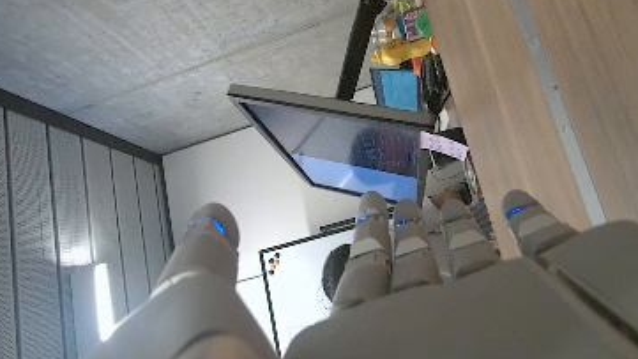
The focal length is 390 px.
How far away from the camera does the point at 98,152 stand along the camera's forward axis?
2.030 m

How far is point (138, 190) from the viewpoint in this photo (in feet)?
7.381

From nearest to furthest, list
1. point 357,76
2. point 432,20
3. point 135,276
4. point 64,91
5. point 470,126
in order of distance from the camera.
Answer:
point 470,126 < point 432,20 < point 357,76 < point 64,91 < point 135,276

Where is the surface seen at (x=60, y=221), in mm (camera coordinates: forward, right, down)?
(1687, -1119, 170)

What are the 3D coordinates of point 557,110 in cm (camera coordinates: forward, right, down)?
(25.2, 15.2, -4.0)

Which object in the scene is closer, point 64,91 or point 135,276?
point 64,91

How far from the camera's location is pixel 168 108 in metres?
2.101

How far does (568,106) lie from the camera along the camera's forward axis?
239mm

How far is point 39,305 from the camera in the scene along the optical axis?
1491 millimetres

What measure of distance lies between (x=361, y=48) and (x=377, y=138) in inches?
12.25

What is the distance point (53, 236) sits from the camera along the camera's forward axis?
1.635 m

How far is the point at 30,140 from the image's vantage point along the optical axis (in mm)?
1661

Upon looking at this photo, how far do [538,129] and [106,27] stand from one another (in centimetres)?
157.1

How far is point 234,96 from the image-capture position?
27.96 inches

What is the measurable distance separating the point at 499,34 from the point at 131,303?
2.070m

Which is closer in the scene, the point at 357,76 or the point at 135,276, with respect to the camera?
the point at 357,76

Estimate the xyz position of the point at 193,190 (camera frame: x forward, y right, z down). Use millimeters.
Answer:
(2482, -798, 64)

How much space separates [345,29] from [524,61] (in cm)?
167.3

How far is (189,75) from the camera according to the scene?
1.865 m

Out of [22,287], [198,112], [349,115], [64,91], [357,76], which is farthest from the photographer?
[198,112]

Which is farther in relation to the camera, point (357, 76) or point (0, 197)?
point (0, 197)

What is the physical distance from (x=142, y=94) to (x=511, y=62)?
6.297 feet

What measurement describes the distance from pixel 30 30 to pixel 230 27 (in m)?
0.698
